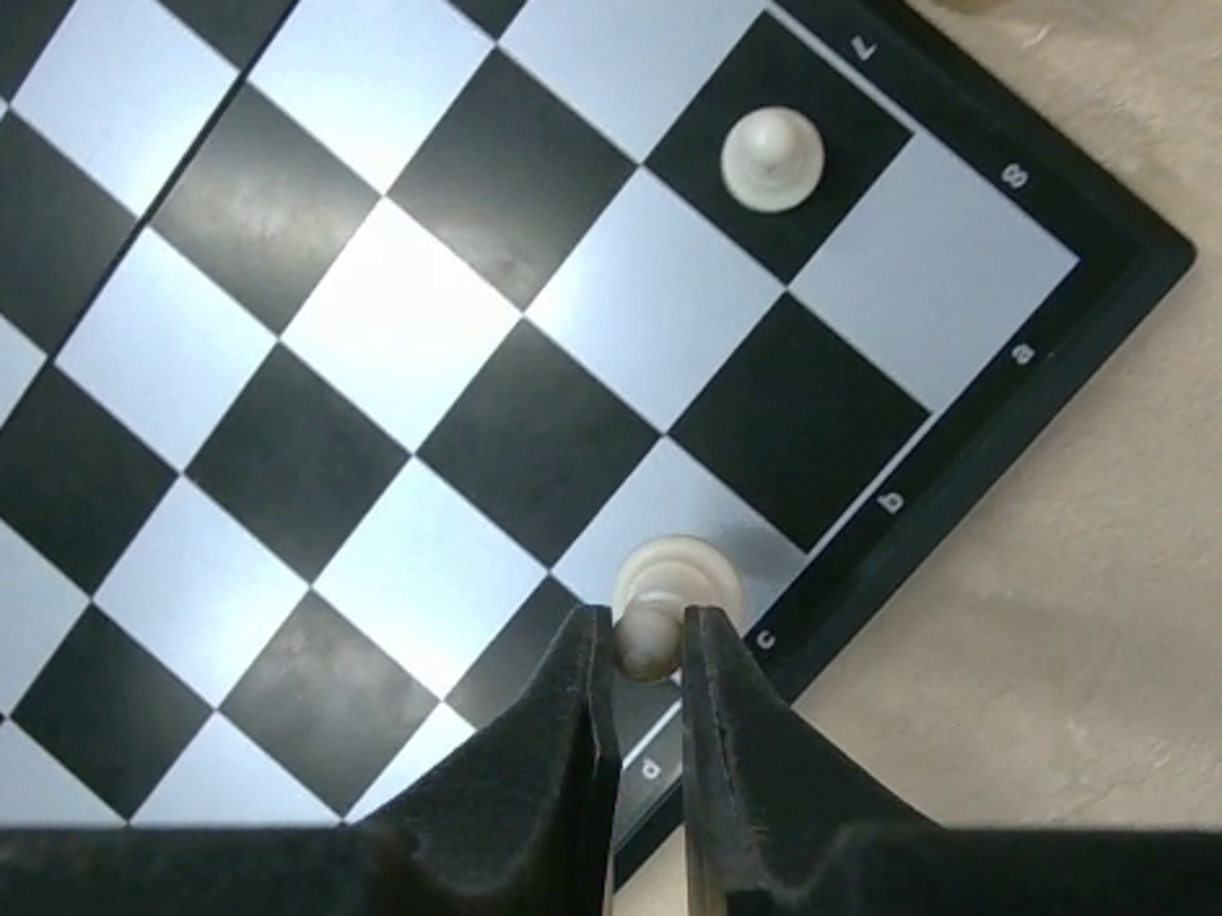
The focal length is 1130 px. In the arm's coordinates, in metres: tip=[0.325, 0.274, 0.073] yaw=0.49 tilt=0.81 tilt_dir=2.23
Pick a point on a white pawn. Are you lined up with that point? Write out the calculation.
White pawn: at (774, 144)
Spot straight below the gripper: (697, 576)
Offset right in the picture ≈ 0.013 m
Offset up in the picture ≈ 0.070 m
Picture right, in the arm's axes = (cos(yaw), sin(yaw)) = (cos(0.49), sin(0.49)) = (0.882, 0.471)
Picture up, in the arm's axes = (-sin(yaw), cos(yaw)) = (-0.471, 0.882)
Move = offset right * picture right + offset up * picture up = 0.013 * (0.882, 0.471) + 0.070 * (-0.471, 0.882) = (-0.022, 0.068) m
Target = tip + move = (0.325, 0.274) + (-0.022, 0.068) = (0.303, 0.342) m
Distance to move = sqrt((-0.022)^2 + 0.068^2) = 0.071 m
Lined up (within 0.02 m)? 0.071 >= 0.02, so no
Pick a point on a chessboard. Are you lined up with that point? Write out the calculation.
Chessboard: at (177, 307)
Spot straight below the gripper: (697, 576)
Offset right in the picture ≈ -0.093 m
Offset up in the picture ≈ 0.047 m
Picture right, in the arm's axes = (cos(yaw), sin(yaw)) = (cos(0.49), sin(0.49)) = (0.882, 0.471)
Picture up, in the arm's axes = (-sin(yaw), cos(yaw)) = (-0.471, 0.882)
Move = offset right * picture right + offset up * picture up = -0.093 * (0.882, 0.471) + 0.047 * (-0.471, 0.882) = (-0.104, -0.002) m
Target = tip + move = (0.325, 0.274) + (-0.104, -0.002) = (0.221, 0.272) m
Distance to move = sqrt((-0.104)^2 + (-0.002)^2) = 0.104 m
Lined up (within 0.02 m)? 0.104 >= 0.02, so no
